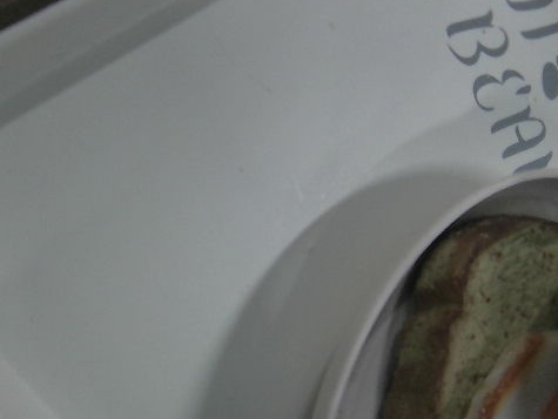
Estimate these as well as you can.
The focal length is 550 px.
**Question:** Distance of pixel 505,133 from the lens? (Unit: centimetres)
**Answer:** Its depth is about 21.1 cm.

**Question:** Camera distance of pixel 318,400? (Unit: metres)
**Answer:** I'd estimate 0.157 m.

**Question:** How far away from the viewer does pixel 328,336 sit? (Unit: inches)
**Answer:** Around 6.7 in.

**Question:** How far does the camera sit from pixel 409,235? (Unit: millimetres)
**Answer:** The depth is 187 mm.

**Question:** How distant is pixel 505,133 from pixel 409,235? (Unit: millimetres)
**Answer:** They're about 62 mm apart.

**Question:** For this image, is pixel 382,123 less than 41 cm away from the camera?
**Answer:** yes

